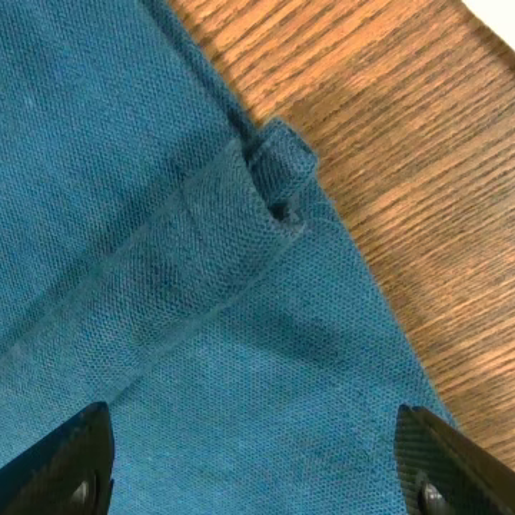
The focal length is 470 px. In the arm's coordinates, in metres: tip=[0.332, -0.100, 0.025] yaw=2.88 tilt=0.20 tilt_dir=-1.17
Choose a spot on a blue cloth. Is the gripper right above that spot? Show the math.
Blue cloth: at (83, 249)
Going straight down, the gripper lands at: (279, 355)
Gap right in the image ≈ -0.055 m
Gap up in the image ≈ 0.026 m
Image right, in the arm's axes = (cos(yaw), sin(yaw)) = (cos(2.88), sin(2.88)) = (-0.966, 0.259)
Image up, in the arm's axes = (-sin(yaw), cos(yaw)) = (-0.259, -0.966)
Move = gap right × image right + gap up × image up = -0.055 × (-0.966, 0.259) + 0.026 × (-0.259, -0.966) = (0.046, -0.039) m
Target = tip + move = (0.332, -0.100) + (0.046, -0.039) = (0.378, -0.139) m
Length of the move = √(0.046² + (-0.039)²) = 0.060 m
Lined up (within 0.02 m)? 0.060 ≥ 0.02, so no
